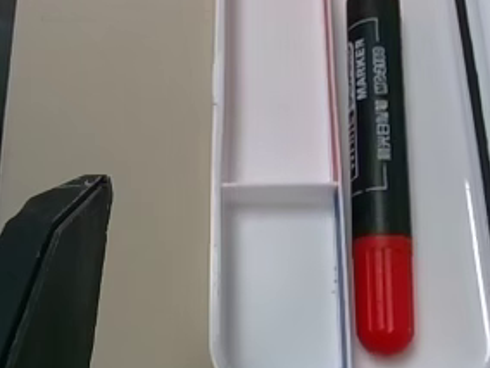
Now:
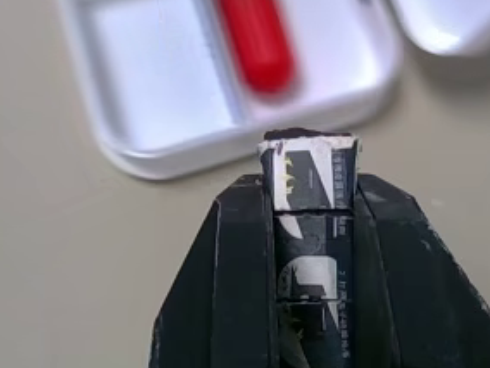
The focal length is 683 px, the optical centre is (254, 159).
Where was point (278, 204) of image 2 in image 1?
out of view
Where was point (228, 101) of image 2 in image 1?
[342, 352]
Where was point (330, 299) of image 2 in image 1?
out of view
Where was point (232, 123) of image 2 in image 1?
out of view
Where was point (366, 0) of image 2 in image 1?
out of view
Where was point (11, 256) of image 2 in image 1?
out of view
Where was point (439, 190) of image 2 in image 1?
out of view
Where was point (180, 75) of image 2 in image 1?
[303, 312]
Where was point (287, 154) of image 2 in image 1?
out of view
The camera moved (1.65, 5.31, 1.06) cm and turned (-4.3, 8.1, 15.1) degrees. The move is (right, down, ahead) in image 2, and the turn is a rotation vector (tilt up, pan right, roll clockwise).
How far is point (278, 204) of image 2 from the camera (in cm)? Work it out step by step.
In image 1: out of view, so can't triangulate
Depth ≈ 10.9 cm
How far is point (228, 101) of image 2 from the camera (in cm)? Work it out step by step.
In image 1: (342, 352)
Lens distortion: small
Corrected for the turn = (342, 352) rotated by (4.3, -8.1, -15.1) degrees = (284, 280)
Parallax in y = 280 - 101 = 179 px
Pixels from centre = 280 - 159 = 121 px
Depth = (focal length * move down - pixels from centre * move ahead) / parallax = (683 * 5.31 - 121 * 1.06) / 179 = (3626.73 - 128.26) / 179 = 3498.47 / 179 = 19.5 cm
